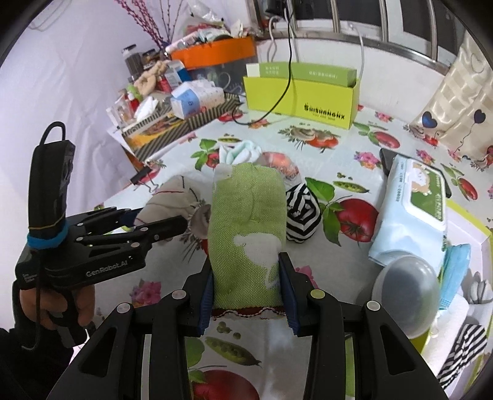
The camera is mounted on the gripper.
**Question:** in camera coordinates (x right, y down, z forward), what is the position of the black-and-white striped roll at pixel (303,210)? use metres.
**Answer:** (0.062, 0.001, 0.198)

